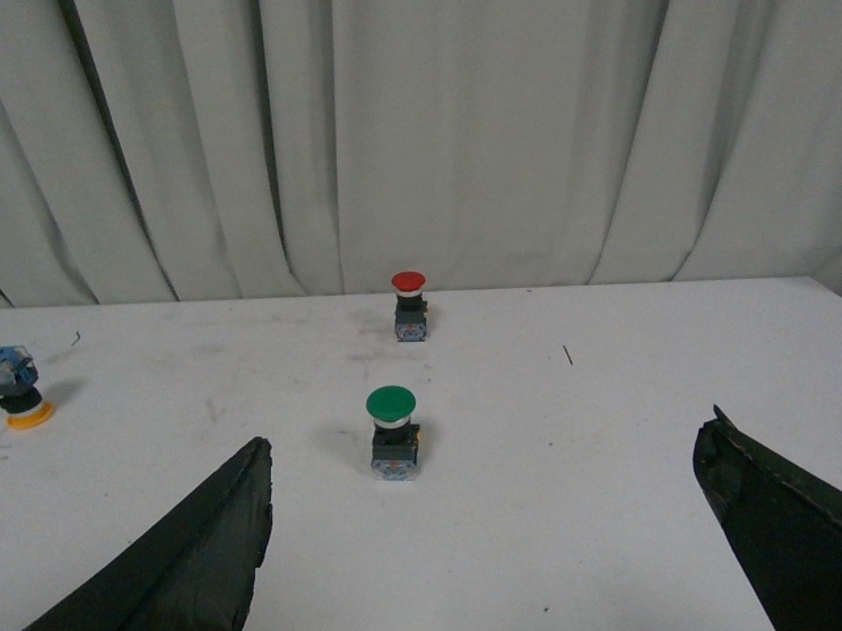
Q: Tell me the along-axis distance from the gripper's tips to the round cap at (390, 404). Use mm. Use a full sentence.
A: Projected onto the approach axis, the distance from the fingertips to the round cap at (390, 404) comes to 239 millimetres.
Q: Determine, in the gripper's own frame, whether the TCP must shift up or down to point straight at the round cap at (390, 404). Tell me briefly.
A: It's down.
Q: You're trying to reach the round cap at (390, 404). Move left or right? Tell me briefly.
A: The round cap at (390, 404) lies to the gripper's left.
